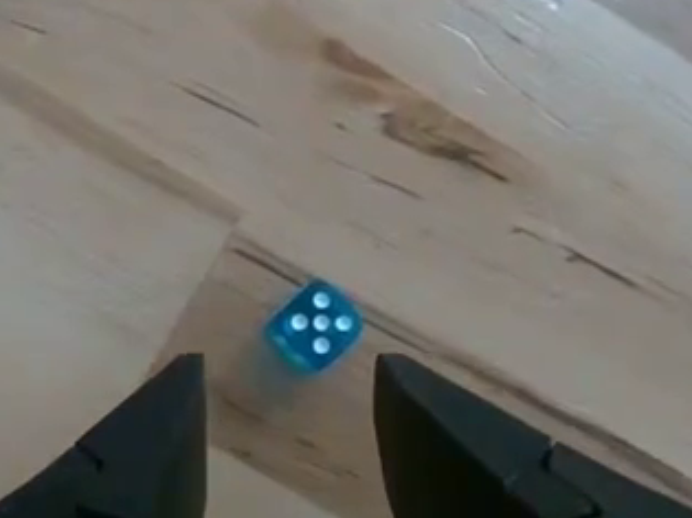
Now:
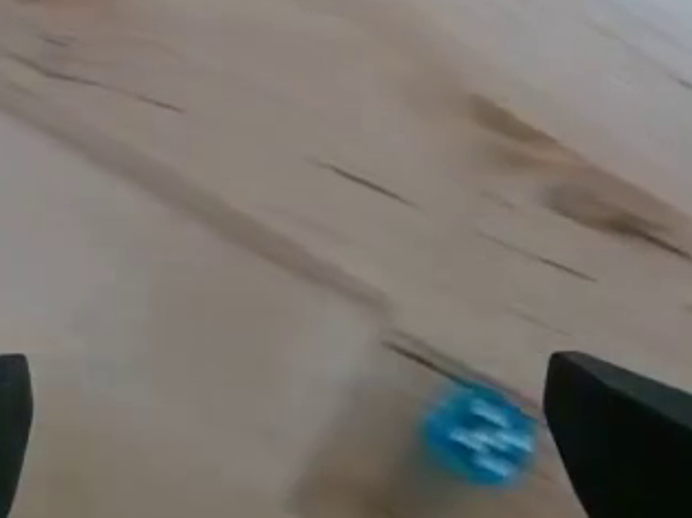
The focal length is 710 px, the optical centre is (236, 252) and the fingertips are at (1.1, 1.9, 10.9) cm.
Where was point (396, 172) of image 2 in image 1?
[251, 98]
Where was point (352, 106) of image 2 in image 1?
[214, 40]
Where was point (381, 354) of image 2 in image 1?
[229, 260]
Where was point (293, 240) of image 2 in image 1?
[152, 154]
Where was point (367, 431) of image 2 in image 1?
[213, 329]
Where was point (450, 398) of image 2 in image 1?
[289, 299]
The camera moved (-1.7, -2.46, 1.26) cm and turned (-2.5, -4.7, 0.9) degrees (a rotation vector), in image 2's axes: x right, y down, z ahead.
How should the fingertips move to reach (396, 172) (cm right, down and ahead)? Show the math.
Same point in image 1: (251, 98)
Lens distortion: small
With the camera's turn undone = (251, 98) rotated by (2.5, 4.7, -0.9) degrees = (307, 64)
Parallax in y = 64 - 172 = -108 px
Pixels from centre = 64 - 252 = -188 px
Depth = (focal length · move down - pixels from centre · move ahead) / parallax = (710 · (-2.46) - (-188) · 1.26) / (-108) = (-1746.6 - (-236.88)) / (-108) = -1509.72 / (-108) = 14.0 cm
Right of the camera = (x - centre x) · depth / focal length = (396 - 236) · 14.0 / 710 = 3.2 cm
Down from the camera = (y - centre y) · depth / focal length = (172 - 252) · 14.0 / 710 = -1.6 cm
Offset = (right, down, depth) - fingertips = (3.2, -1.6, 14.0) - (1.1, 1.9, 10.9) = (2.1, -3.5, 3.1) cm
If I closed now, would that point be between the fingertips? no
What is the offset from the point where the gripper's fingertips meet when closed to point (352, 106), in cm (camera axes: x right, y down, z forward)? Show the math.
Same point in image 1: (214, 40)
Lens distortion: small
With the camera's turn undone = (214, 40) rotated by (2.5, 4.7, -0.9) degrees = (269, 6)
Parallax in y = 6 - 106 = -100 px
Pixels from centre = 6 - 252 = -246 px
Depth = (focal length · move down - pixels from centre · move ahead) / parallax = (710 · (-2.46) - (-246) · 1.26) / (-100) = (-1746.6 - (-309.96)) / (-100) = -1436.64 / (-100) = 14.4 cm
Right of the camera = (x - centre x) · depth / focal length = (352 - 236) · 14.4 / 710 = 2.4 cm
Down from the camera = (y - centre y) · depth / focal length = (106 - 252) · 14.4 / 710 = -3.0 cm
Offset = (right, down, depth) - fingertips = (2.4, -3.0, 14.4) - (1.1, 1.9, 10.9) = (1.3, -4.9, 3.5) cm
If I closed now, would that point be between the fingertips? no
